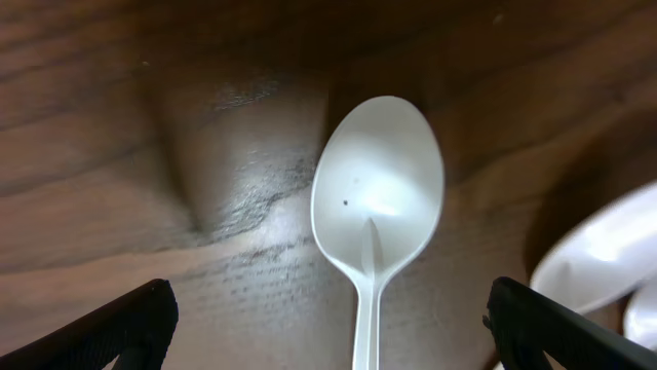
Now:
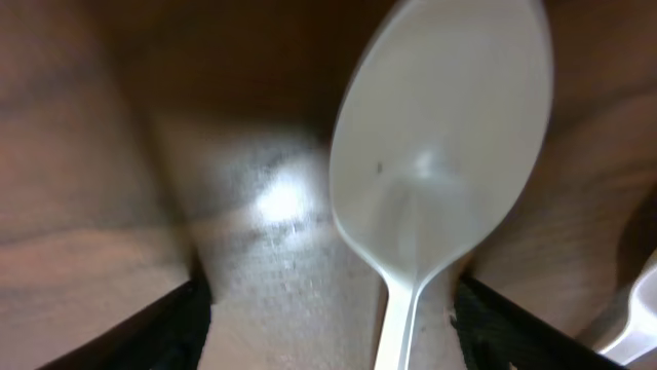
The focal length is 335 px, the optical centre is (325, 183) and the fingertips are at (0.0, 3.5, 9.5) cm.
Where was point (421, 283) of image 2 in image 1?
[380, 284]
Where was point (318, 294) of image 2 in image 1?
[306, 299]
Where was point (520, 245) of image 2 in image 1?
[451, 257]
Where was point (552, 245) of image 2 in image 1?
[473, 255]
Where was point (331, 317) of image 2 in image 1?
[317, 318]
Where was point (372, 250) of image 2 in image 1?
[341, 259]
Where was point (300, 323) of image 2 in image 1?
[292, 324]
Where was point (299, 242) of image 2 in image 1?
[290, 257]
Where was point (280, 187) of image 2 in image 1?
[277, 216]
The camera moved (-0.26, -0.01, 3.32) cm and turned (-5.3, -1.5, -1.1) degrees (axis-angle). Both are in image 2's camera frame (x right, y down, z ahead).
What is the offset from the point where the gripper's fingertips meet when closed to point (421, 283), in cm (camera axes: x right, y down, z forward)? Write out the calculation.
Same point in image 1: (380, 284)
Lens distortion: small
Corrected for the turn = (380, 284) rotated by (5.3, 1.5, 1.1) degrees = (386, 252)
Shift in x = 386 − 421 = -35 px
Pixels from centre = 386 − 325 = 61 px
Depth = (focal length × move right − pixels from centre × move ahead) ÷ shift = (335 × (-0.26) − 61 × 3.32) ÷ (-35) = (-87.1 − 202.52) ÷ (-35) = -289.62 ÷ (-35) = 8.3 cm
Right of the camera = (x − centre x) × depth ÷ focal length = (421 − 325) × 8.3 ÷ 335 = 2.4 cm
Down from the camera = (y − centre y) × depth ÷ focal length = (283 − 183) × 8.3 ÷ 335 = 2.5 cm
From the fingertips = (right, down, depth) − fingertips = (2.4, 2.5, 8.3) − (0.0, 3.5, 9.5) = (2.4, -1.0, -1.2) cm
Between the fingers? maybe
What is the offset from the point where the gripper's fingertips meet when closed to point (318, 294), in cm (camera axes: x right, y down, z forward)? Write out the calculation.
Same point in image 1: (306, 299)
Lens distortion: small
Corrected for the turn = (306, 299) rotated by (5.3, 1.5, 1.1) degrees = (313, 265)
Shift in y = 265 − 294 = -29 px
Pixels from centre = 265 − 183 = 82 px
Depth = (focal length × move down − pixels from centre × move ahead) ÷ shift = (335 × (-0.01) − 82 × 3.32) ÷ (-29) = (-3.35 − 272.24) ÷ (-29) = -275.59 ÷ (-29) = 9.5 cm
Right of the camera = (x − centre x) × depth ÷ focal length = (318 − 325) × 9.5 ÷ 335 = -0.2 cm
Down from the camera = (y − centre y) × depth ÷ focal length = (294 − 183) × 9.5 ÷ 335 = 3.1 cm
From the fingertips = (right, down, depth) − fingertips = (-0.2, 3.1, 9.5) − (0.0, 3.5, 9.5) = (-0.2, -0.4, 0.0) cm
Between the fingers? yes
